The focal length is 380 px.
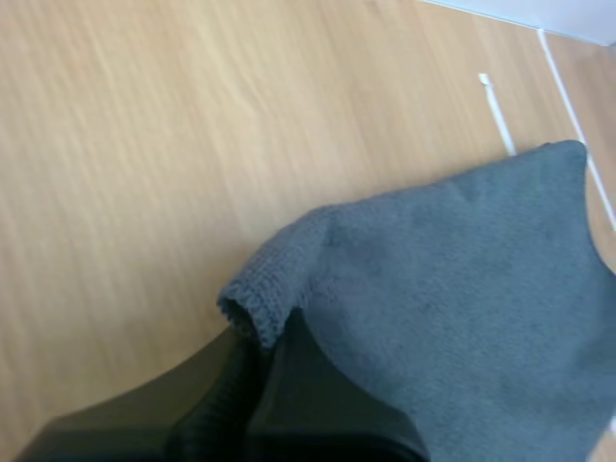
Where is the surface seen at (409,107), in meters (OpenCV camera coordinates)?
(0.059, -0.076, 0.233)

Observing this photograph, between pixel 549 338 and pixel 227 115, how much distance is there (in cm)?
23.1

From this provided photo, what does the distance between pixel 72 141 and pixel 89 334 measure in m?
0.06

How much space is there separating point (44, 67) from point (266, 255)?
0.10 meters

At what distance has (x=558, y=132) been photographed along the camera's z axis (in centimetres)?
37.2

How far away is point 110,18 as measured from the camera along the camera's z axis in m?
0.14

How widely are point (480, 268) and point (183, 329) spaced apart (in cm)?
15.9

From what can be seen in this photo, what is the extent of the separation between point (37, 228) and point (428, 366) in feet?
0.53

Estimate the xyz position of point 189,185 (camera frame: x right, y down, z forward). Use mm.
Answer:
(-47, -16, 141)

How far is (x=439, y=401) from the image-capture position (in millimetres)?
170

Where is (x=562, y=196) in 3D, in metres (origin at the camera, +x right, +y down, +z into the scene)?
(0.181, -0.023, 0.271)

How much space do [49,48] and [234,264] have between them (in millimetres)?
96

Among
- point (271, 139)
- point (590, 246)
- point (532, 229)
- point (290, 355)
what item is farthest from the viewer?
point (590, 246)

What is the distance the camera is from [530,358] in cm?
21.8

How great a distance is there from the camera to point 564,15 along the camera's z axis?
1.312 feet

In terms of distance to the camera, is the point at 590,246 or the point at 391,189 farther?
the point at 590,246

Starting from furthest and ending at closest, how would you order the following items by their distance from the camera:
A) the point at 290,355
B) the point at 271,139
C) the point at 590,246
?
the point at 590,246
the point at 271,139
the point at 290,355

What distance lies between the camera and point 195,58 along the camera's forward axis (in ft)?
0.51

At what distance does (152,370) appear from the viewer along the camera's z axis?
119mm

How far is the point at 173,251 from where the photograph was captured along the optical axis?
0.433 ft

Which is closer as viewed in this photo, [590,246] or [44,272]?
[44,272]

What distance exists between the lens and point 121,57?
5.39 inches
